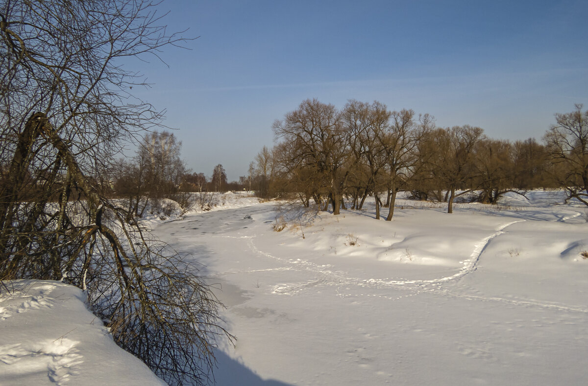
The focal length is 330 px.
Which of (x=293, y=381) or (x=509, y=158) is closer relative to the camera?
(x=293, y=381)

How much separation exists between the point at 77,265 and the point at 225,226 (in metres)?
24.3

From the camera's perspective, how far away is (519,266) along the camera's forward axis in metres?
12.9

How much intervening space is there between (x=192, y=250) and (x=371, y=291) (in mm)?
10701

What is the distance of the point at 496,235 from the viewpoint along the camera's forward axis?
1680 centimetres

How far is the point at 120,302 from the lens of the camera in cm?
353

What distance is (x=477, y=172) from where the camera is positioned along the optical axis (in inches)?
1120

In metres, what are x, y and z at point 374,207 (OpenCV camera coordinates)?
(8.50, 1.56, 34.75)

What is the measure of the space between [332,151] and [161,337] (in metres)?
20.2

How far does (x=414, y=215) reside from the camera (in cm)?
2498

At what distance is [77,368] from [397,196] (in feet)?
169

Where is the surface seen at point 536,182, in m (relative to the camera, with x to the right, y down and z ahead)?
(19.81, -0.84, 26.80)

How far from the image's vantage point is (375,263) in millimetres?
14711

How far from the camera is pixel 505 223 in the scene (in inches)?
803

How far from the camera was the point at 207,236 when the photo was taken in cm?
2302

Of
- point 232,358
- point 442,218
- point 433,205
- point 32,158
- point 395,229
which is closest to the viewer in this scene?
point 32,158

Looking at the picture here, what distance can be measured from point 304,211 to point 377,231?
805 centimetres

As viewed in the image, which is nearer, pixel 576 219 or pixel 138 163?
pixel 138 163

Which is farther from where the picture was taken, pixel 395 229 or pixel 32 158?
pixel 395 229

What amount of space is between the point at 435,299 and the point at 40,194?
395 inches

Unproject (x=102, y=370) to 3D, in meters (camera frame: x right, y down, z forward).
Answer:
(-1.46, 1.36, 2.50)

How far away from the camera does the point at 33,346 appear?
255cm

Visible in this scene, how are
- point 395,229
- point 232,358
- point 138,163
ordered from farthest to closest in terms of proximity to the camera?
point 395,229 → point 232,358 → point 138,163
